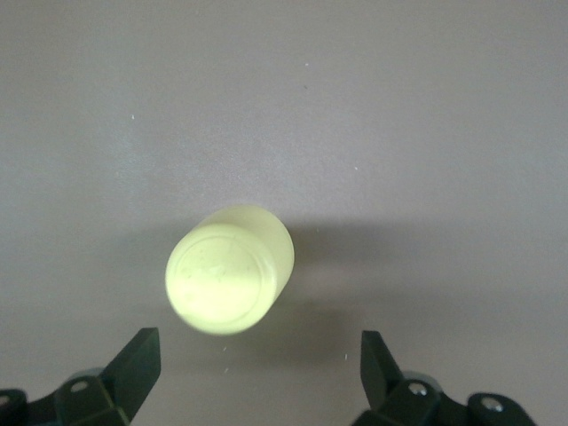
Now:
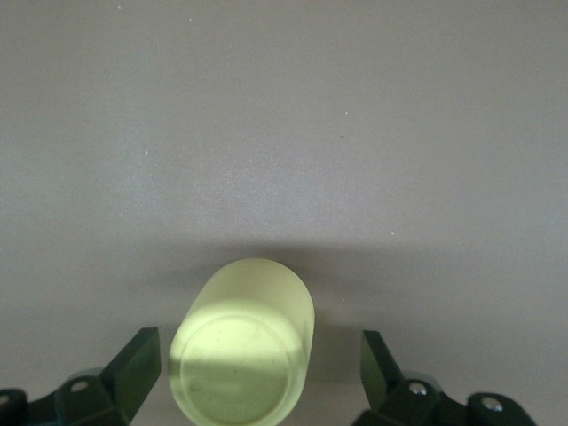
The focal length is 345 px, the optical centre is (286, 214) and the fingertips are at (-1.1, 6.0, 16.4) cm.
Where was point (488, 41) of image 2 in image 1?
out of view
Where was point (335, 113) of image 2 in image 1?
[297, 65]
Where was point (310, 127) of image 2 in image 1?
[275, 81]
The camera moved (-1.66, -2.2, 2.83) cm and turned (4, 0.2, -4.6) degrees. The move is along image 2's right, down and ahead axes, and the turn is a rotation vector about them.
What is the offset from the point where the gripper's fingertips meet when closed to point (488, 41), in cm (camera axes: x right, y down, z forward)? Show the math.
In image 1: out of view, so can't triangulate
Estimated depth ~ 22.3 cm
Right of the camera ~ 13.3 cm
Down from the camera ~ -11.4 cm
From the fingertips = (right, down, depth) - fingertips = (13.3, -11.4, 22.3) - (-1.1, 6.0, 16.4) = (14.4, -17.4, 5.9) cm
If I closed now, would that point be between the fingertips? no
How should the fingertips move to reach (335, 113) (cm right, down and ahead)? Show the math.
In image 1: (297, 65)
Lens distortion: small
With the camera's turn undone = (297, 65) rotated by (-4, -0.2, 4.6) degrees = (306, 94)
Parallax in x = 306 - 335 = -29 px
Pixels from centre = 306 - 286 = 20 px
Depth = (focal length * move right - pixels from centre * move ahead) / parallax = (345 * (-1.66) - 20 * 2.83) / (-29) = (-572.7 - 56.6) / (-29) = -629.3 / (-29) = 21.7 cm
Right of the camera = (x - centre x) * depth / focal length = (335 - 286) * 21.7 / 345 = 3.1 cm
Down from the camera = (y - centre y) * depth / focal length = (113 - 214) * 21.7 / 345 = -6.4 cm
From the fingertips = (right, down, depth) - fingertips = (3.1, -6.4, 21.7) - (-1.1, 6.0, 16.4) = (4.2, -12.4, 5.3) cm
If I closed now, would that point be between the fingertips? no
